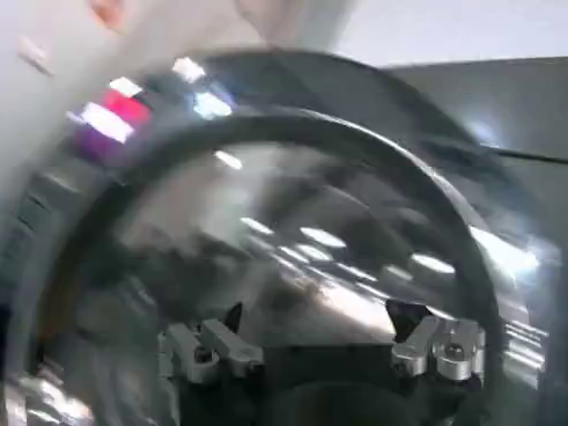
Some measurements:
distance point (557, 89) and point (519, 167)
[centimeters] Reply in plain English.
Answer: distance from point (557, 89) to point (519, 167) is roughly 10.7 cm
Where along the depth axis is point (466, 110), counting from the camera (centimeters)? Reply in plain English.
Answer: The distance from the camera to point (466, 110) is 51.3 cm.
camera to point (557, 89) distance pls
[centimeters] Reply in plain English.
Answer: The estimated depth of point (557, 89) from the camera is 45.1 cm.
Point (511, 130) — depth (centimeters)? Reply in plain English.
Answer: From the look of it, point (511, 130) is 46.7 cm from the camera.
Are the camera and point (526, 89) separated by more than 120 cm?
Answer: no
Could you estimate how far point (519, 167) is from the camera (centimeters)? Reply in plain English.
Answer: In this image, the depth of point (519, 167) is roughly 44.7 cm.
